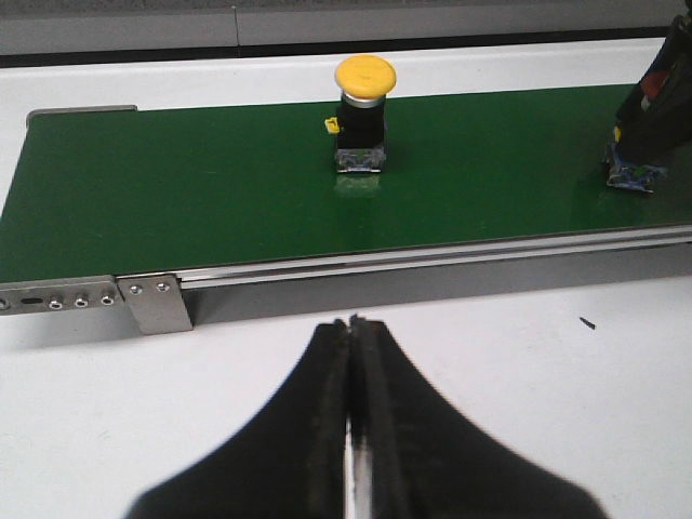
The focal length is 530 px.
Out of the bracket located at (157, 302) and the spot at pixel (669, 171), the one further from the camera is the spot at pixel (669, 171).
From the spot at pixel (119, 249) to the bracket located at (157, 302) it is 4 cm.
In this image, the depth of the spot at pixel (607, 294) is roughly 41 cm.
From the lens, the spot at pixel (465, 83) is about 57 cm away.
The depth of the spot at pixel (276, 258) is 33 cm.
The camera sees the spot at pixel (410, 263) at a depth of 35 cm.
